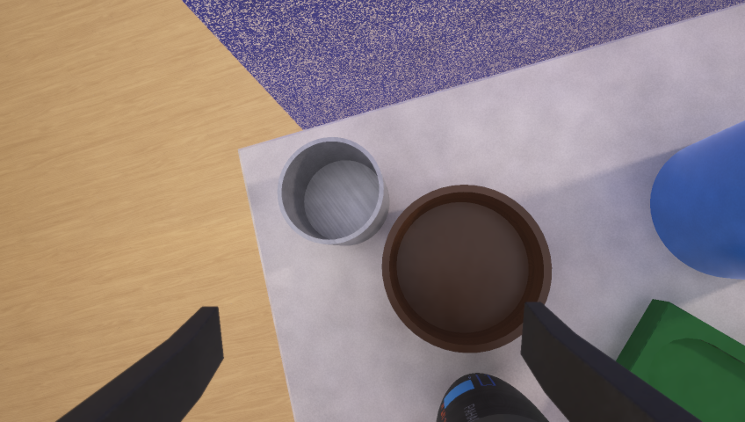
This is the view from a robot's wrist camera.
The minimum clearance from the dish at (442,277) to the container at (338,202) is 7mm.
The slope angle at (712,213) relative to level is 89 deg.
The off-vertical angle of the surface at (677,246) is 1 deg.
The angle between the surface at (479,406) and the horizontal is 90 deg.
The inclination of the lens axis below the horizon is 80 deg.
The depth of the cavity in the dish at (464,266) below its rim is 19mm.
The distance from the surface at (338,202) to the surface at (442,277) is 71mm.
